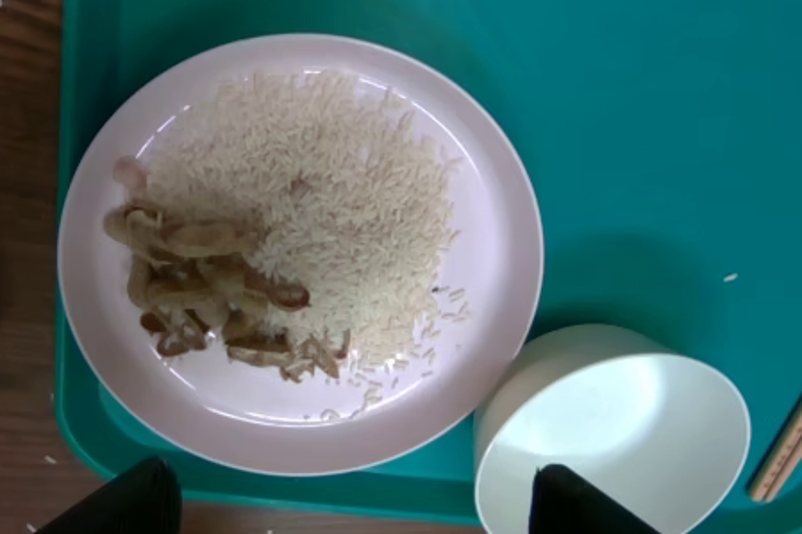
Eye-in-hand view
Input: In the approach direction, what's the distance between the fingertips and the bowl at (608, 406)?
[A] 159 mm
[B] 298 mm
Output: [A]
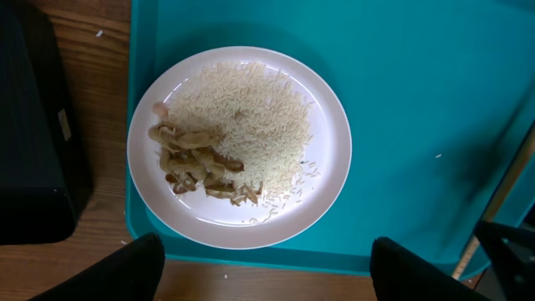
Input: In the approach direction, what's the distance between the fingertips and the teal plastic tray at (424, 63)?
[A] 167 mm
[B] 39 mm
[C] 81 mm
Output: [A]
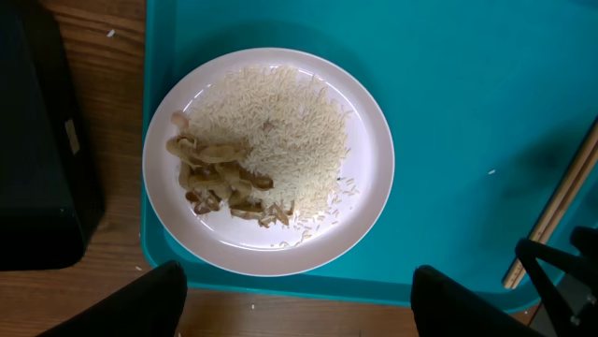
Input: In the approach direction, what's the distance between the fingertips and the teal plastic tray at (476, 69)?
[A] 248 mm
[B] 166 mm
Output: [B]
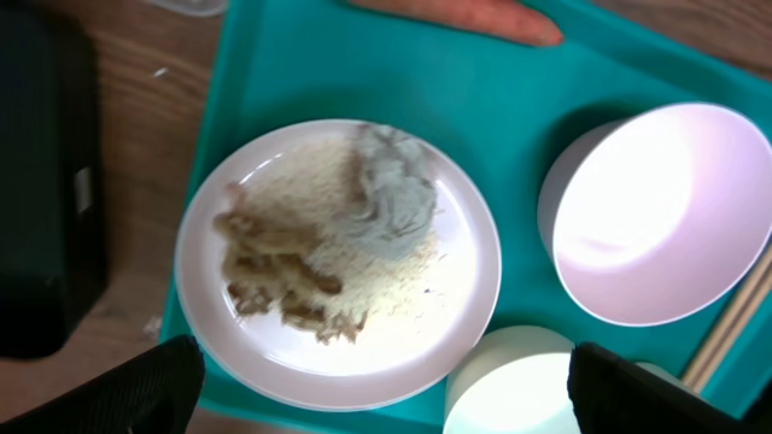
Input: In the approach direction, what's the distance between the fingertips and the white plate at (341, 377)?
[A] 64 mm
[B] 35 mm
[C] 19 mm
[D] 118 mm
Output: [D]
